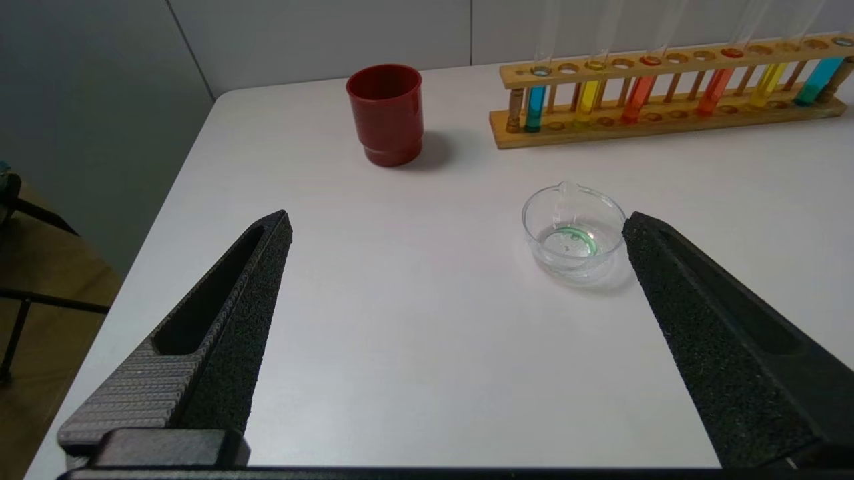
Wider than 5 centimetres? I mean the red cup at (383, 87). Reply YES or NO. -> YES
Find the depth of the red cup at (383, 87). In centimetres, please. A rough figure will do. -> Its depth is about 50 centimetres.
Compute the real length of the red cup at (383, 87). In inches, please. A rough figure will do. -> About 4 inches.
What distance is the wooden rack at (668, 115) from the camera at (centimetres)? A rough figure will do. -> 51 centimetres.
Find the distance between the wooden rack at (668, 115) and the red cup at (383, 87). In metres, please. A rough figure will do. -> I'd say 0.34 metres.
